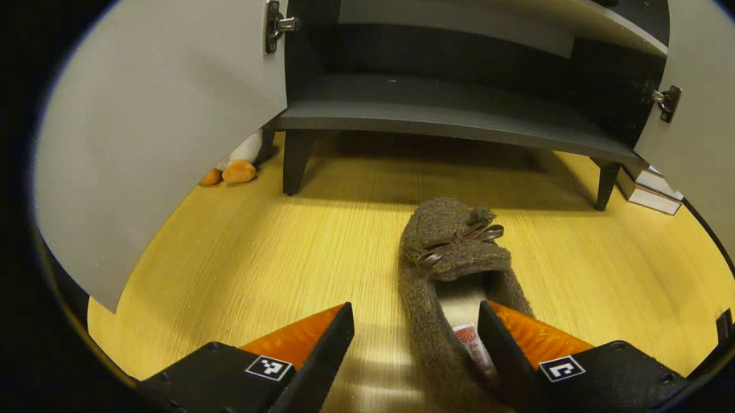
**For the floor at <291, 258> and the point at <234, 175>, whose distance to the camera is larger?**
point at <234, 175>

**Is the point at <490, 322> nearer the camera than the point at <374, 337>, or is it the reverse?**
point at <490, 322>

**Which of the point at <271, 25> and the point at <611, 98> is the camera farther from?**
point at <611, 98>

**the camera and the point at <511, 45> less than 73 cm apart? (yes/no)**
yes

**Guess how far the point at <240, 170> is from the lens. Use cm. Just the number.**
35

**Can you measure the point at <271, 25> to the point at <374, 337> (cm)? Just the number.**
32

